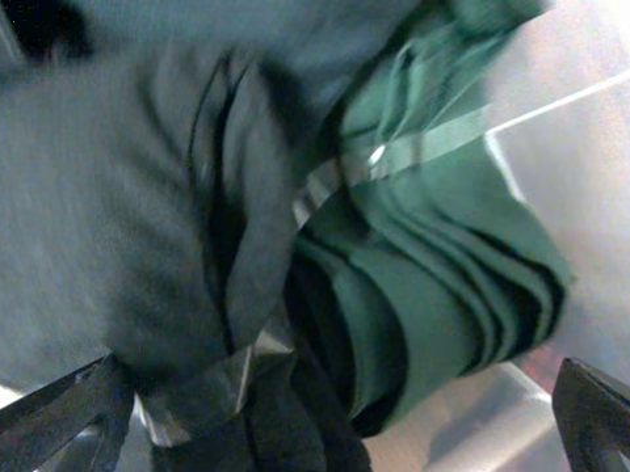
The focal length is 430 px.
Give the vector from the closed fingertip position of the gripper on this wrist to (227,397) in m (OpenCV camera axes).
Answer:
(-0.027, 0.004, 0.009)

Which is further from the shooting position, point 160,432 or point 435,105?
point 435,105

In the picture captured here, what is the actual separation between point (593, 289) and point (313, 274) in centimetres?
20.3

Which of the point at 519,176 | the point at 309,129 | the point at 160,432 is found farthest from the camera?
the point at 519,176

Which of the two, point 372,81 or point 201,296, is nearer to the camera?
point 201,296

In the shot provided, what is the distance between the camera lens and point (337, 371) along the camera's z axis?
0.14m

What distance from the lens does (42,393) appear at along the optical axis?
0.245 ft

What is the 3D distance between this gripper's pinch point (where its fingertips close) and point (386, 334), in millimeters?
49

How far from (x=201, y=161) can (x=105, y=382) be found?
5.4 centimetres

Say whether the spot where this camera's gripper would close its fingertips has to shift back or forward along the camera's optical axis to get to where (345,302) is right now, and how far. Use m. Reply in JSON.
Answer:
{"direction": "forward", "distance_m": 0.047}

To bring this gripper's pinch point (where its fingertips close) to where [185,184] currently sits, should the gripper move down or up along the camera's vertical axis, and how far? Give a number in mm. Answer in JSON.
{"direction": "up", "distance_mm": 47}

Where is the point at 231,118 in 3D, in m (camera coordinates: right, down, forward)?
(-0.021, -0.031, 0.112)

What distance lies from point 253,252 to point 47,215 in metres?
0.05

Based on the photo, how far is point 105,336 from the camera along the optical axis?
0.10m

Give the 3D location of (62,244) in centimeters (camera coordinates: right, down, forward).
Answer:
(-6.0, 0.2, 10.5)

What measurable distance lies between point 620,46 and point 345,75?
211 millimetres

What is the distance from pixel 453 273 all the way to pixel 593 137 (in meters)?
0.17

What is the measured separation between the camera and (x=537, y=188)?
0.24m

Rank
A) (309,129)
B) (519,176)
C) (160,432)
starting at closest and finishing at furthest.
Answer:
(160,432), (309,129), (519,176)

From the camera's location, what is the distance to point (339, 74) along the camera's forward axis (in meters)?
0.13

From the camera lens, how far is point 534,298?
0.15 m

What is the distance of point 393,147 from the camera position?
16.4 cm

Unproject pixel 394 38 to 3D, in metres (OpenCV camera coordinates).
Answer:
(0.026, -0.065, 0.138)

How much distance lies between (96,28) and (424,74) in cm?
10.4

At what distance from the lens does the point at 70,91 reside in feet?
0.35

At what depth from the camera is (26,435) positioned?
0.07 meters
